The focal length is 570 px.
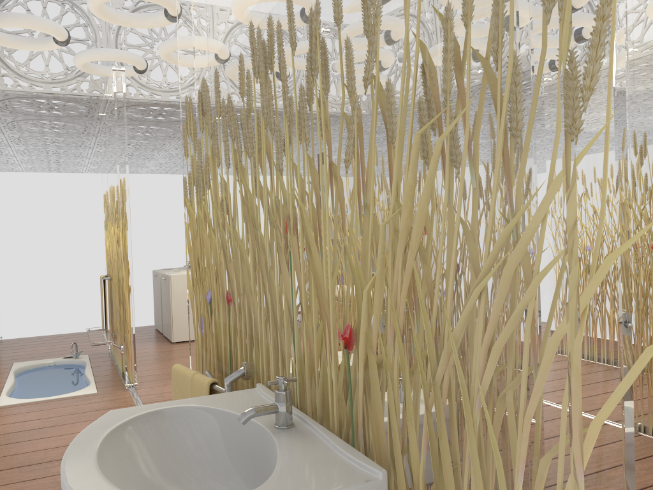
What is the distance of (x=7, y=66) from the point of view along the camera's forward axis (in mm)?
5913

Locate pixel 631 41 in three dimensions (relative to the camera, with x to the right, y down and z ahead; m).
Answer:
(1.71, -1.14, 3.16)

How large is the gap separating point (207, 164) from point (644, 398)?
2798 millimetres

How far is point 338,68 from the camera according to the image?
37.0 inches

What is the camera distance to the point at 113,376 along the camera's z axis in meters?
5.03

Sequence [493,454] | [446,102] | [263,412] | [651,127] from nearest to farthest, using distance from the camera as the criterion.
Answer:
1. [493,454]
2. [446,102]
3. [263,412]
4. [651,127]

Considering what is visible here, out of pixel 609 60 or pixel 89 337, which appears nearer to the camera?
pixel 609 60

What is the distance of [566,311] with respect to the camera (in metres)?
0.53

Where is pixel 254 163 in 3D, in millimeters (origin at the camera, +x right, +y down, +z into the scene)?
(-175, -197, 1367)

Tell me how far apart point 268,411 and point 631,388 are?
0.68 metres

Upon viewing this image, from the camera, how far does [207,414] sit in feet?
4.09

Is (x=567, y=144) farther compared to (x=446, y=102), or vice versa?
(x=446, y=102)

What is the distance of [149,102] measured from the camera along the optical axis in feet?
21.4

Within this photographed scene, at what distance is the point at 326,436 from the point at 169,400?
3.52 meters

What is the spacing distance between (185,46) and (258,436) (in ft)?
4.76

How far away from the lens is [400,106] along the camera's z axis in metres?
0.78

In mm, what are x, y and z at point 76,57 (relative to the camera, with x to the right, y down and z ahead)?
(-2497, -1874, 5643)

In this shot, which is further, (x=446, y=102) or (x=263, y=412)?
(x=263, y=412)

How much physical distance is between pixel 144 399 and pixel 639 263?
3493 mm

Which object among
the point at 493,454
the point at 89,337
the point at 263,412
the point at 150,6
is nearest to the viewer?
the point at 493,454

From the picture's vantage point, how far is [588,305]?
0.56 meters

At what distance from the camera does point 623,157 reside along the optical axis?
56cm

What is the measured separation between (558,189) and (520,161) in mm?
58
